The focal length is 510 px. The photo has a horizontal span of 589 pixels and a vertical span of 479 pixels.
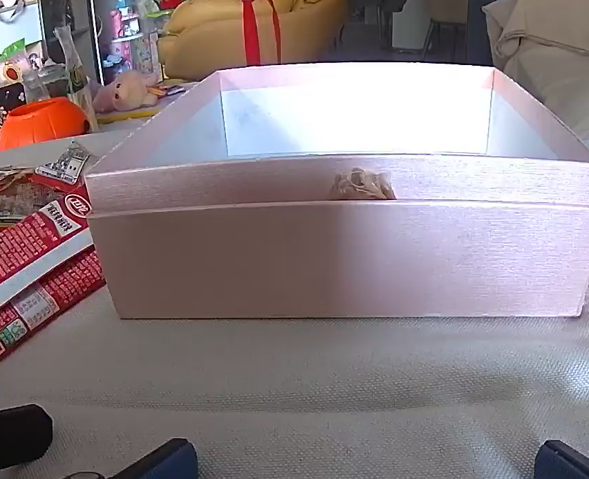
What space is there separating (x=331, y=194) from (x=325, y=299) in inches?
1.69

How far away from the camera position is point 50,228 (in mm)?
245

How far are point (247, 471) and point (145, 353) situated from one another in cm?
7.3

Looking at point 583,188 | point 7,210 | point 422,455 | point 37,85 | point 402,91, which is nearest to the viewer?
point 422,455

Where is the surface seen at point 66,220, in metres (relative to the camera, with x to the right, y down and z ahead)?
(-0.119, -0.013, 0.250)

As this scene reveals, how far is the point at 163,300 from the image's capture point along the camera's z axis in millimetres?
207

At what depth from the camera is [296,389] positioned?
0.556ft

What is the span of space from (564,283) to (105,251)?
18.1cm

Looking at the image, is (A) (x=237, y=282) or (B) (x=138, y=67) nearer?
(A) (x=237, y=282)

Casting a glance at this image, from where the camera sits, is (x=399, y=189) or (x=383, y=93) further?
(x=383, y=93)

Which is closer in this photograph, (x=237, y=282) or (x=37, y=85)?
(x=237, y=282)

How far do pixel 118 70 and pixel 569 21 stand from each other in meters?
2.49

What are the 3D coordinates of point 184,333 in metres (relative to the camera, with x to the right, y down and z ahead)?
(-0.045, 0.037, 0.202)

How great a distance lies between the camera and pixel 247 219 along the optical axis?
0.18m

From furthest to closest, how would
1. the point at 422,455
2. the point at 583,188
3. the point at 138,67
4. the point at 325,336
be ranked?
the point at 138,67 > the point at 325,336 > the point at 583,188 > the point at 422,455

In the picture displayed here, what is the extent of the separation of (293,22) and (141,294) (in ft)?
5.65

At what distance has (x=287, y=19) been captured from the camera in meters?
1.72

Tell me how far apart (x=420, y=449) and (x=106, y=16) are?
11.084ft

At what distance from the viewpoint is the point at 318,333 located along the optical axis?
0.639ft

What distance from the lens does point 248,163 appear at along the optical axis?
0.579 ft

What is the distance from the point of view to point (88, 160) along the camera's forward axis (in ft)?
1.04

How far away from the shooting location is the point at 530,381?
0.521 feet

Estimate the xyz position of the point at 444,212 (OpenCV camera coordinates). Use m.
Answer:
(0.051, -0.010, 0.172)
